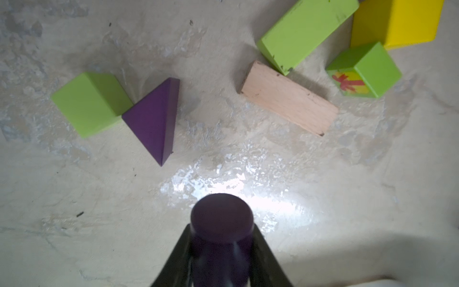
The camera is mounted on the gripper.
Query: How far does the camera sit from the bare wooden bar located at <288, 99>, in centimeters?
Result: 11.7 centimeters
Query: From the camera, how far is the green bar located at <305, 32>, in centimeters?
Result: 10.4 centimeters
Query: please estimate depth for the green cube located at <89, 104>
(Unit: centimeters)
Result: 10.1 centimeters
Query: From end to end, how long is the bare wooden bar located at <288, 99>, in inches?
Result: 2.9 inches
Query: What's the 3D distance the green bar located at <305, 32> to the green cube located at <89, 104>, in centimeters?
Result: 14.5 centimeters
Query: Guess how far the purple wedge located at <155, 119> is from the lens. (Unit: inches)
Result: 4.1 inches
